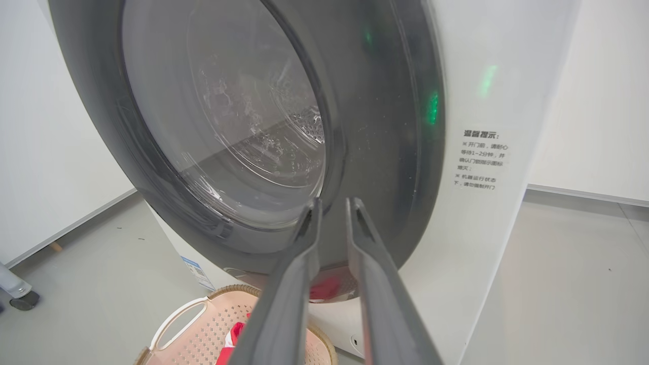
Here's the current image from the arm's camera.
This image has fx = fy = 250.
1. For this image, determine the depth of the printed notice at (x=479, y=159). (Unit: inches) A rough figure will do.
Depth: 6in.
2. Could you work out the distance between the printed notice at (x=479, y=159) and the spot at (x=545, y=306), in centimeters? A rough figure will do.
My estimate is 50cm.
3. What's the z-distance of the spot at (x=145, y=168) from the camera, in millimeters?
Approximately 369mm.
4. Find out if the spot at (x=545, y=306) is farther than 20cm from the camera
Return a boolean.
True
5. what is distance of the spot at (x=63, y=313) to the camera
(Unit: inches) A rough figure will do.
Around 23in.
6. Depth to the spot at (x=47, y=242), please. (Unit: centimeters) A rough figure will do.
Around 80cm.
